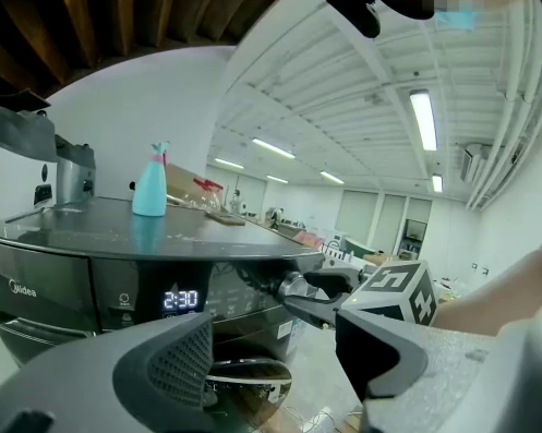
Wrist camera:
- From where the camera is, is the surface at (383,200) the more distant one compared to the surface at (221,300)? Reply YES or NO.
- YES.
- From where the camera is, is the surface at (384,216) the more distant one compared to the surface at (275,125)? Reply YES or NO.
- YES.
- From where the camera is, is the surface at (326,232) the more distant one compared to the surface at (250,110)? Reply YES or NO.
- YES.
- Checking: how far is the surface at (399,193) from my camera right now?
- 4.52 meters.
- how far away is the surface at (384,216) from the surface at (221,300)
- 5.95 meters.
